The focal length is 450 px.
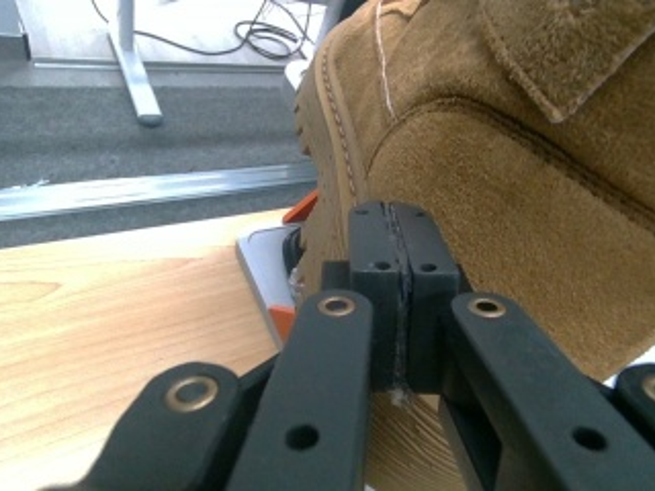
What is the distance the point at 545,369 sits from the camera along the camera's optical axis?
0.198 ft

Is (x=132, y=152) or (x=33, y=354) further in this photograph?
(x=132, y=152)

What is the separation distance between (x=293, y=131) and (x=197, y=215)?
1.746ft

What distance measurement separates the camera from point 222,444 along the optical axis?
0.055 meters

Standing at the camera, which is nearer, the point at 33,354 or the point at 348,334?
the point at 348,334

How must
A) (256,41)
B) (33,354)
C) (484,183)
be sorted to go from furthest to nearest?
(256,41) → (33,354) → (484,183)

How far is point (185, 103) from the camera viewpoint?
4.773 ft

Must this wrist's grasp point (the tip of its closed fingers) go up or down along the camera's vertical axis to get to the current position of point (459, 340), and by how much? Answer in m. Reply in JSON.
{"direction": "down", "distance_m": 0.021}

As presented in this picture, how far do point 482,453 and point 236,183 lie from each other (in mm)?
1293

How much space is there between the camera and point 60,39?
4.725 feet

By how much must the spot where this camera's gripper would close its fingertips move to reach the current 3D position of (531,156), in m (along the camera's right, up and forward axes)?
(0.047, 0.021, 0.017)

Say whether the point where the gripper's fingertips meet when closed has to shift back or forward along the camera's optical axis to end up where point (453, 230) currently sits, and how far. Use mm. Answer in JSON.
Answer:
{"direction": "forward", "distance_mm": 34}

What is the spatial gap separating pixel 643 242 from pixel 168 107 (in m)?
1.490

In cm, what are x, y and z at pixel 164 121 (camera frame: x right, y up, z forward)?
(-48.7, 37.3, 137.0)

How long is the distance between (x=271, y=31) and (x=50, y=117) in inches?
41.19

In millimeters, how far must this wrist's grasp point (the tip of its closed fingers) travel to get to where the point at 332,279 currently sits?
20

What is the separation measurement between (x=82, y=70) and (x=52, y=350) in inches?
53.95

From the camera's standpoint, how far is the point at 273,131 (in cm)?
151.8

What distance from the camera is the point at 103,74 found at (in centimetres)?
140.9

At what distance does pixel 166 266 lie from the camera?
1.165 feet

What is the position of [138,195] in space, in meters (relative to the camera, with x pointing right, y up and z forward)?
(-0.482, 0.129, 1.169)

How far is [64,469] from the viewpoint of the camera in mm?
255

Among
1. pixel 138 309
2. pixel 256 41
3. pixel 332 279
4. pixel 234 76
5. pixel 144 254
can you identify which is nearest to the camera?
pixel 332 279

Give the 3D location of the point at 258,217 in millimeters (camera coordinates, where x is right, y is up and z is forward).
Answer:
(-62, 26, 416)

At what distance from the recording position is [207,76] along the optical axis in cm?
159.0

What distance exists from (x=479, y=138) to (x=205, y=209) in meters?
1.147

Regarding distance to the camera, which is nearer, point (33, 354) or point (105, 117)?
point (33, 354)
